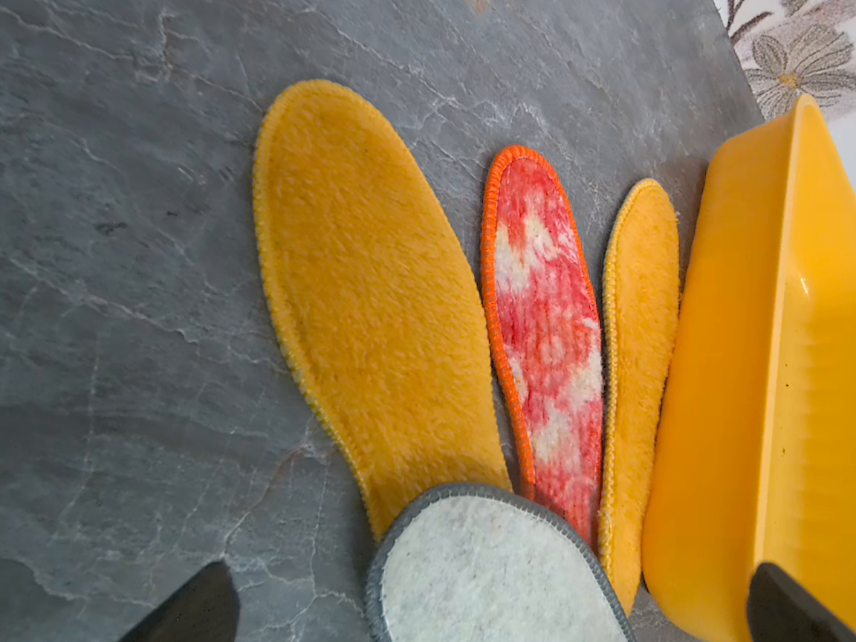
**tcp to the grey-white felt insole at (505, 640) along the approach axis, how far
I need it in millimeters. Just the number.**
46

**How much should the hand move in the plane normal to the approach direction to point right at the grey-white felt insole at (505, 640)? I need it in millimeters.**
right 3; down 91

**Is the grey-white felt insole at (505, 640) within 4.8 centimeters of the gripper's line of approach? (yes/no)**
No.

